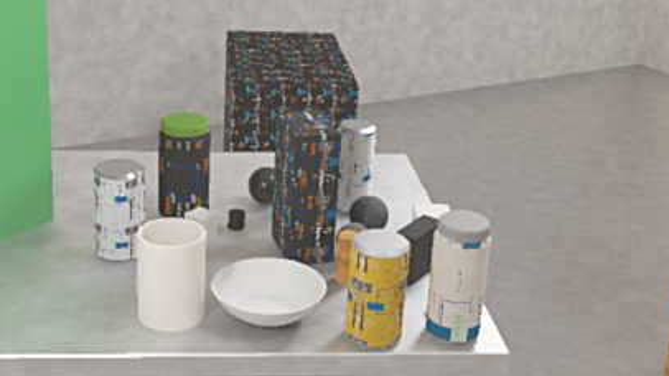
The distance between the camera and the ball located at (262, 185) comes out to 148 cm.
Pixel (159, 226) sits 120 cm from the camera.
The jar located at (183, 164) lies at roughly 140 cm from the camera.
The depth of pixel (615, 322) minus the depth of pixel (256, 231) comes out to 127 cm.
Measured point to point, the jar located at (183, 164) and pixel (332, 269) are 25 cm apart.
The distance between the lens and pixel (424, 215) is 136 cm.
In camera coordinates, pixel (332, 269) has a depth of 134 cm.
